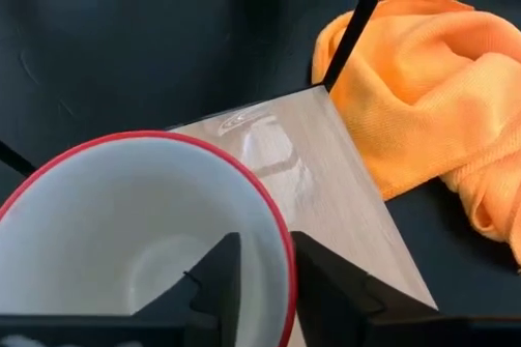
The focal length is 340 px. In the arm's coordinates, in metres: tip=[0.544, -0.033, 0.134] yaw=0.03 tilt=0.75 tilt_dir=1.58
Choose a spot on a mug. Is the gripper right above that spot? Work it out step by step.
Mug: pixel (106, 228)
Where the gripper would land: (263, 245)
Gap right in the picture ≈ -0.054 m
Gap up in the picture ≈ 0.007 m
Picture right, in the arm's axes = (cos(yaw), sin(yaw)) = (cos(0.03), sin(0.03)) = (1.000, 0.030)
Picture up, in the arm's axes = (-sin(yaw), cos(yaw)) = (-0.030, 1.000)
Move = gap right × picture right + gap up × picture up = -0.054 × (1.000, 0.030) + 0.007 × (-0.030, 1.000) = (-0.054, 0.005) m
Target = tip + move = (0.544, -0.033) + (-0.054, 0.005) = (0.490, -0.028) m
Length of the move = √((-0.054)² + 0.005²) = 0.054 m
Lined up (within 0.02 m)? 0.054 ≥ 0.02, so no
